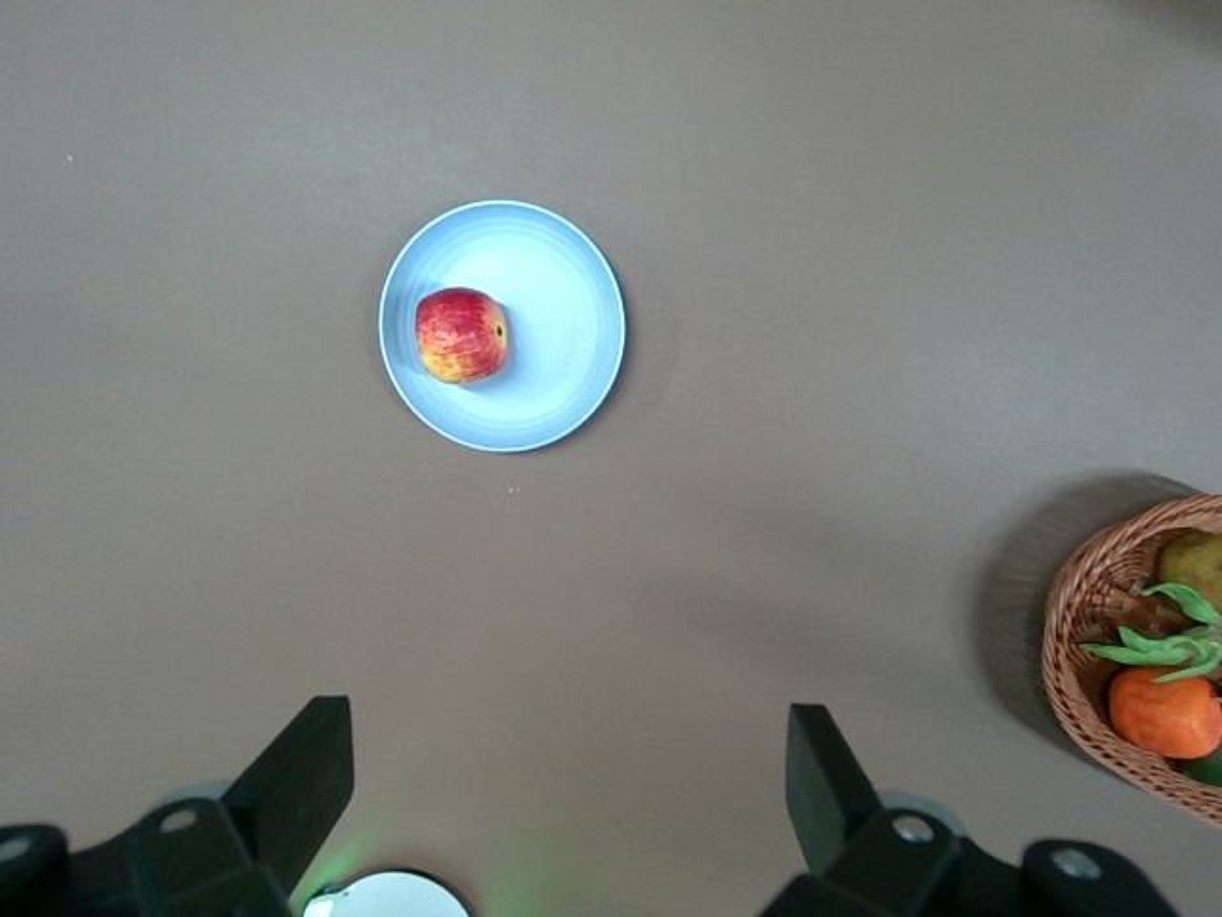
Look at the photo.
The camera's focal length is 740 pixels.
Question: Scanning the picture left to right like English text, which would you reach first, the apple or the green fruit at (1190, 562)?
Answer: the apple

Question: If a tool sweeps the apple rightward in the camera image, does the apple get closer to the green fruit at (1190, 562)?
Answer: yes

